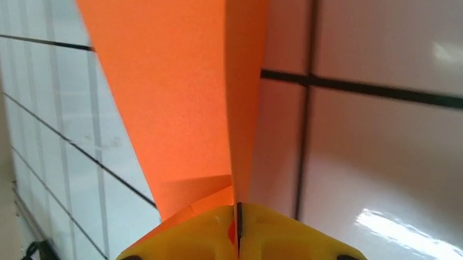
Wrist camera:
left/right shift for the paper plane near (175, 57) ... Left by 2 cm.
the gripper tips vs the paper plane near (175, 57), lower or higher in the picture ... Lower.
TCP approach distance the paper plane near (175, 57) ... 2 cm.
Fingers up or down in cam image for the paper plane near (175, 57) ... Up.
